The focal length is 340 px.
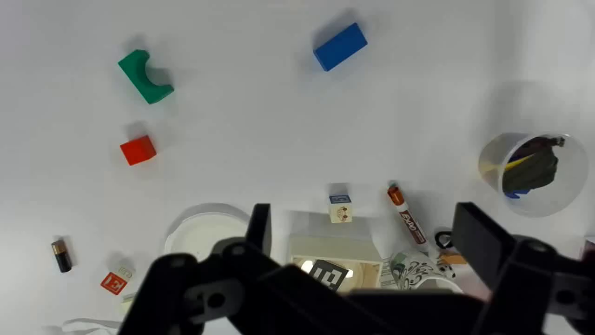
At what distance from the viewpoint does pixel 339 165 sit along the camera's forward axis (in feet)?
1.64

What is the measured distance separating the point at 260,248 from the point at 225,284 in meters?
0.02

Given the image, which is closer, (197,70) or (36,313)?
(197,70)

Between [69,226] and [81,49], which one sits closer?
[81,49]

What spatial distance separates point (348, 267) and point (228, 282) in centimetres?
46.0

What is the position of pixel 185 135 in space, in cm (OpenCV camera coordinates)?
(-16.0, -4.8, 47.8)

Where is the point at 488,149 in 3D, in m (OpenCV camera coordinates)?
(0.273, -0.030, 0.495)

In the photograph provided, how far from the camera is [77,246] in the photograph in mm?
522

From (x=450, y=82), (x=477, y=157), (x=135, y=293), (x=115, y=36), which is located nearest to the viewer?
(x=115, y=36)

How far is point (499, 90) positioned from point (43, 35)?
0.61m

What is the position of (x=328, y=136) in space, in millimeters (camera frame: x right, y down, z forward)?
(41, -47, 486)

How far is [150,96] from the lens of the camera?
43.2 centimetres

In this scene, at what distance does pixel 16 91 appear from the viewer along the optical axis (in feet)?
1.49

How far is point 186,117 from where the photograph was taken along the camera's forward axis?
0.47m

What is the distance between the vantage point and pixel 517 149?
1.416ft

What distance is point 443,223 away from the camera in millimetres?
532

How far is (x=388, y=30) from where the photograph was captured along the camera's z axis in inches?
17.69

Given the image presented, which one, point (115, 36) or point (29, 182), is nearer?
point (115, 36)

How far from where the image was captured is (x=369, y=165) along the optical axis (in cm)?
50.0

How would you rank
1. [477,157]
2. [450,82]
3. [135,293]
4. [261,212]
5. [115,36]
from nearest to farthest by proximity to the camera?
[261,212], [115,36], [450,82], [477,157], [135,293]

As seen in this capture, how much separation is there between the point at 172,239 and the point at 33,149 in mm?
227

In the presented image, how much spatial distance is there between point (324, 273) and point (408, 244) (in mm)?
140

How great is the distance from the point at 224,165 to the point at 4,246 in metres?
0.36
